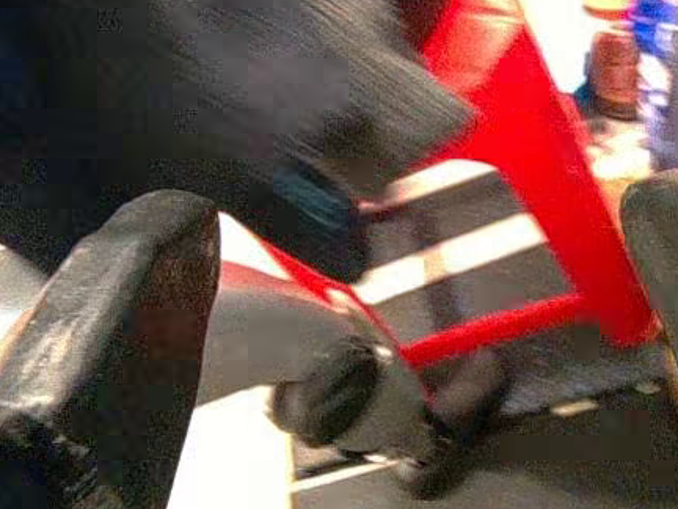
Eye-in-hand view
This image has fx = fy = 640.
Of pixel (506, 21) and pixel (165, 233), the camera is farther from pixel (506, 21).
Relative to the camera, pixel (185, 212) sits at a depth of 8.6 centimeters.
The photo places pixel (520, 373) at a depth of 74.6 centimeters.
